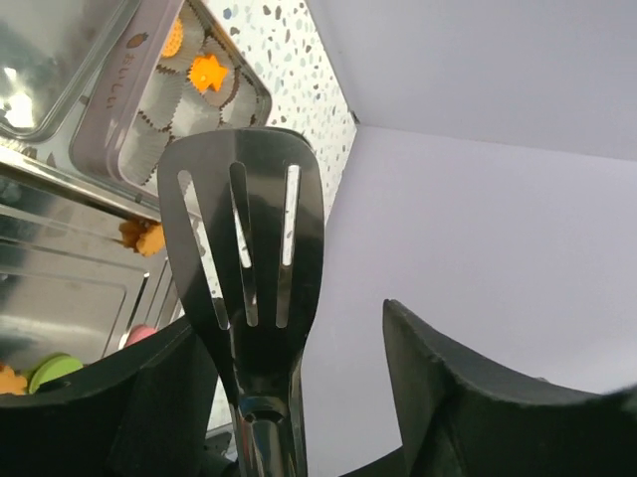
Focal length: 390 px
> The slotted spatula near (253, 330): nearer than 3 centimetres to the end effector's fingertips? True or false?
false
